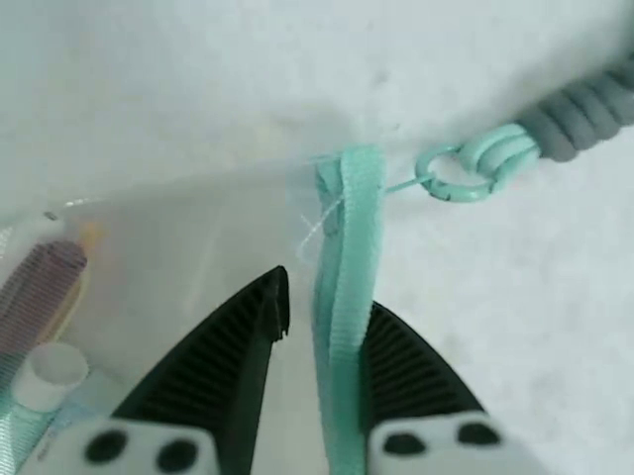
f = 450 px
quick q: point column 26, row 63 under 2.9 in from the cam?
nope
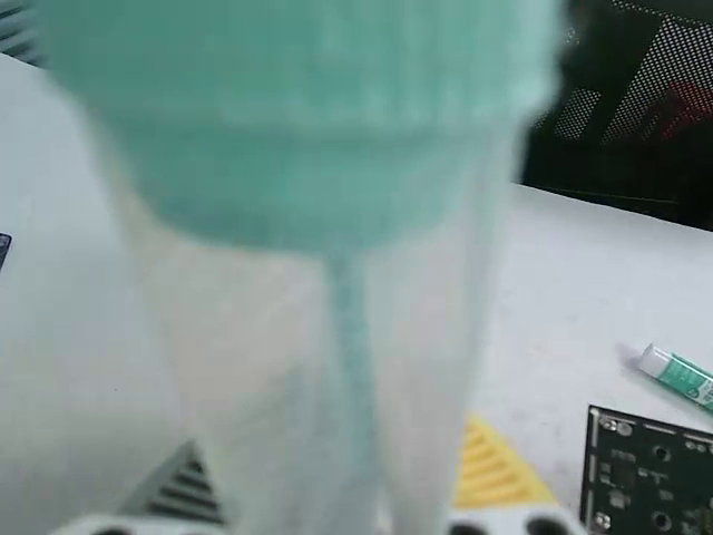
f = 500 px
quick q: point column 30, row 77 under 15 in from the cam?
nope
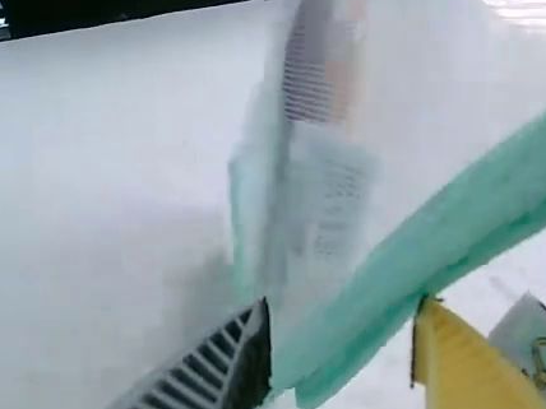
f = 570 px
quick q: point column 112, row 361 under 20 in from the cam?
yep
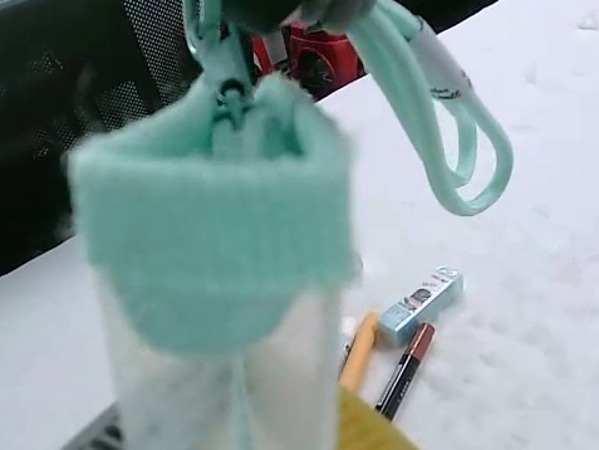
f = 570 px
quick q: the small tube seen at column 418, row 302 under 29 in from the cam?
yep
